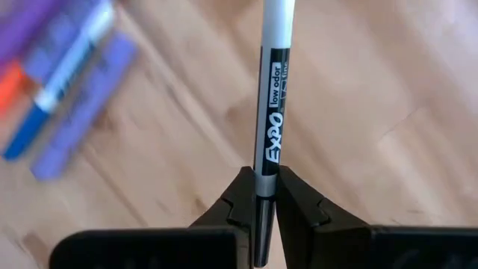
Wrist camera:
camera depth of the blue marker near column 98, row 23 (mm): 173
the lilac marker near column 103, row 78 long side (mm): 119
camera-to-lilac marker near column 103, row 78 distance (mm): 169
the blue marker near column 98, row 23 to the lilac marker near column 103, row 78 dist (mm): 41
